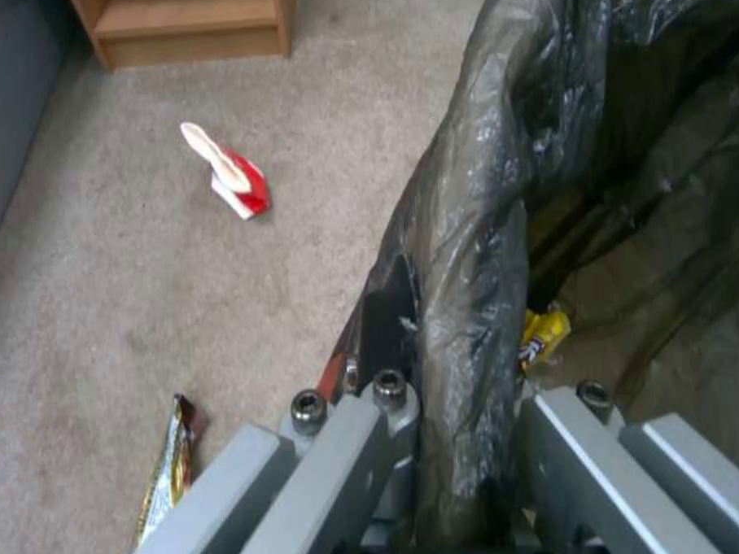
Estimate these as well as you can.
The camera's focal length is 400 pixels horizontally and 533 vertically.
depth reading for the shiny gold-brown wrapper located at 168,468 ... 46.3 cm
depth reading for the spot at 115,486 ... 47.1 cm
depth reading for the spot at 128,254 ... 63.0 cm
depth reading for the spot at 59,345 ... 56.1 cm
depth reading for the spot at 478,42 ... 13.1 cm
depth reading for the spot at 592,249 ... 26.0 cm
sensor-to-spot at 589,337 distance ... 28.7 cm
